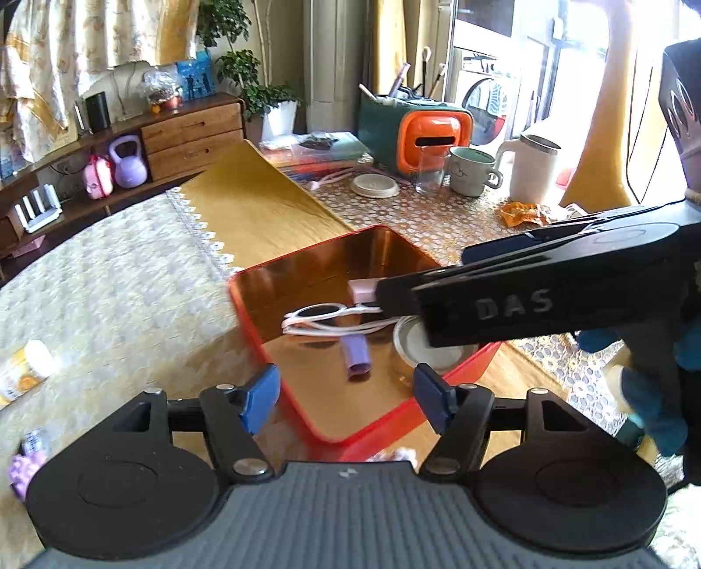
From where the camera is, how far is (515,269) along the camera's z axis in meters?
0.08

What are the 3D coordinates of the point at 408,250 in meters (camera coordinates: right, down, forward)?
(0.063, -0.042, 0.333)

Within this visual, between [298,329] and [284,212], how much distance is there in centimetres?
24.5

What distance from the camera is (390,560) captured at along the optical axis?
0.119 ft

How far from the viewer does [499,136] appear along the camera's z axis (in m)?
1.97

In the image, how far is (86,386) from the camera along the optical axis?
0.812ft

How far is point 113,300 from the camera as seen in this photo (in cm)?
33.9

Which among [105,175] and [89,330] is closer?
[89,330]

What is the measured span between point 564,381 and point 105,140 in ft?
5.93

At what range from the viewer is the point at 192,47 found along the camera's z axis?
113.0 cm

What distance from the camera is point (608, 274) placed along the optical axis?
6.2 cm

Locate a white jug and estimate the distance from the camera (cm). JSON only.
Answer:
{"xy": [535, 169], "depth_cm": 48.2}

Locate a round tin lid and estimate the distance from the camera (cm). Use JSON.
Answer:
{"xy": [414, 342], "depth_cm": 27.7}

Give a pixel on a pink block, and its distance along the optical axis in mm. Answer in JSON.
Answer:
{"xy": [362, 289], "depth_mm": 324}

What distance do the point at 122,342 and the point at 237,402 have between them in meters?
0.29

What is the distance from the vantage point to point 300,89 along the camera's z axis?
1.60m

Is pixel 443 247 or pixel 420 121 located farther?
pixel 420 121

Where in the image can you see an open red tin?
(254, 324)

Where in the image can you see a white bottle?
(26, 368)

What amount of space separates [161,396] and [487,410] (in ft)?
0.31

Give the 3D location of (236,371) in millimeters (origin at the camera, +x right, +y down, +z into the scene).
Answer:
(-101, 73, 281)

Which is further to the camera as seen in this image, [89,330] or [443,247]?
[443,247]
